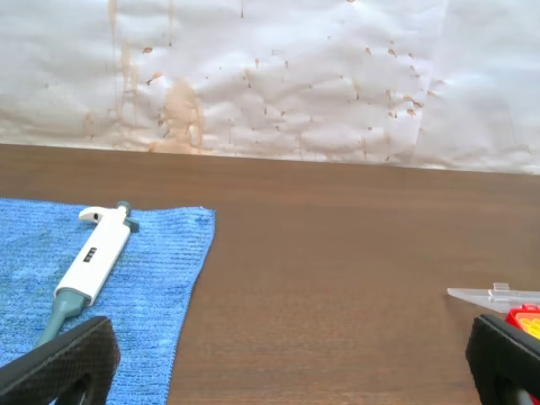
How far are the fingers' ends from the blue cloth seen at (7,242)? Roughly is fine. Reply in plain English.

Around 40 cm, I'd say.

